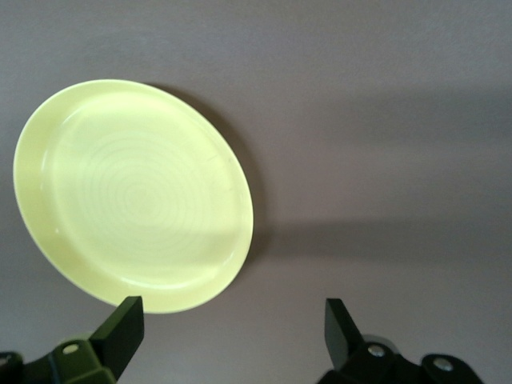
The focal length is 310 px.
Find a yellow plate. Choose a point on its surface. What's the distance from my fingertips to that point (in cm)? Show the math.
Where the fingertips would meet: at (237, 305), depth ≈ 16.4 cm
Yellow plate: at (131, 194), depth ≈ 24.1 cm
Ahead = object depth − fingertip depth = 24.1 − 16.4 = 7.7 cm
Right of the fingertips ≈ -8.8 cm
Down from the fingertips ≈ -5.9 cm
Distance = √(ahead² + right² + down²) = √(7.7² + (-8.8)² + (-5.9)²) = 13.1 cm
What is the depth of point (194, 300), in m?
0.253
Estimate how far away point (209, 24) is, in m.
0.193
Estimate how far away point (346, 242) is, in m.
0.231
